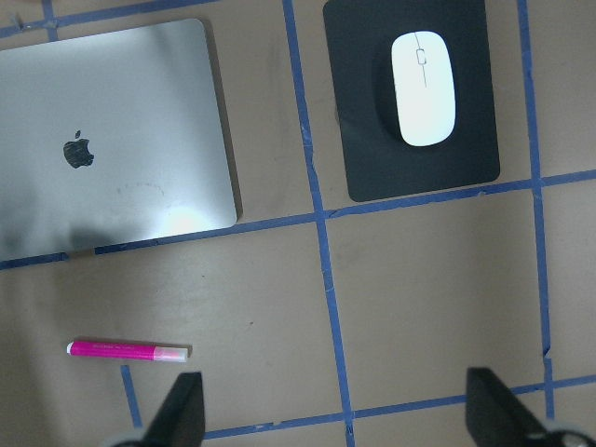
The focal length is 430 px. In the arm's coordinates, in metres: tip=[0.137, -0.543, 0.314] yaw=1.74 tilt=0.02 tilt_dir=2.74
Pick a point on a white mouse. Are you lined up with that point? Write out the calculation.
White mouse: at (423, 74)
Where the gripper would land: (310, 252)
Offset right in the picture ≈ 0.112 m
Offset up in the picture ≈ 0.179 m
Picture right, in the arm's axes = (cos(yaw), sin(yaw)) = (cos(1.74), sin(1.74)) = (-0.168, 0.986)
Picture up, in the arm's axes = (-sin(yaw), cos(yaw)) = (-0.986, -0.168)
Move = offset right × picture right + offset up × picture up = 0.112 × (-0.168, 0.986) + 0.179 × (-0.986, -0.168) = (-0.195, 0.080) m
Target = tip + move = (0.137, -0.543) + (-0.195, 0.080) = (-0.058, -0.463) m
Distance to move = √((-0.195)² + 0.080²) = 0.211 m
Lined up (within 0.02 m)? 0.211 ≥ 0.02, so no
